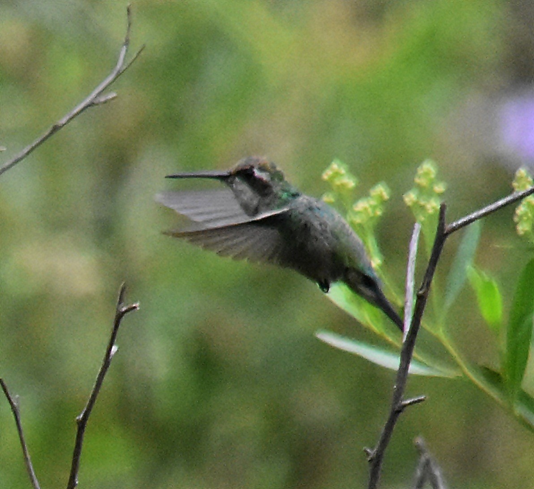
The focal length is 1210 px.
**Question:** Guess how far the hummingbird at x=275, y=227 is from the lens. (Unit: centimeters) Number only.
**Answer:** 47

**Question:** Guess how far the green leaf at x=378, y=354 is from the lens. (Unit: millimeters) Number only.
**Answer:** 437

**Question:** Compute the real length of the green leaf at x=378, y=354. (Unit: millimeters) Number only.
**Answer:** 52

